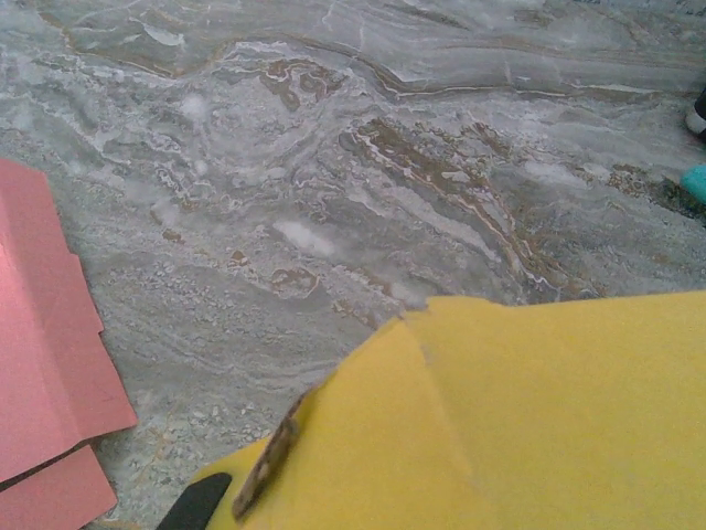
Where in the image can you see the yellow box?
(530, 421)

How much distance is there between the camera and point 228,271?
20.5cm

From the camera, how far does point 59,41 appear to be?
268mm

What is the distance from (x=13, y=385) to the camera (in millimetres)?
146

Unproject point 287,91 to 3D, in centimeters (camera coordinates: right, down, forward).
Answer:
(-4.4, -10.9, 27.0)

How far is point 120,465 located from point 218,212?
0.119 meters

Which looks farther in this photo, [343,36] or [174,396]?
[343,36]

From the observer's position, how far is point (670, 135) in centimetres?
29.3

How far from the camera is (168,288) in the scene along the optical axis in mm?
197

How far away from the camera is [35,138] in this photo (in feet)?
0.752

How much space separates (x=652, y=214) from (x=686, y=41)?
20.9cm

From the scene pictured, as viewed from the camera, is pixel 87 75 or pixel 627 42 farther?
pixel 627 42

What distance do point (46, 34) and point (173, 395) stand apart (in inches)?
9.87

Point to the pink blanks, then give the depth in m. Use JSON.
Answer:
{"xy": [38, 341], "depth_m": 0.152}

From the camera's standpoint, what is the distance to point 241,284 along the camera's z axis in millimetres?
202

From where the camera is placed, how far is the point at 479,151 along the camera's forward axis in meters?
0.264

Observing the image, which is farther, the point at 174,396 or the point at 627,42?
the point at 627,42

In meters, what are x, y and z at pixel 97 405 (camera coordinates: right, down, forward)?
(-0.096, 0.051, 0.157)

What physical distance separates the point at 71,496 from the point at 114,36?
0.876 feet
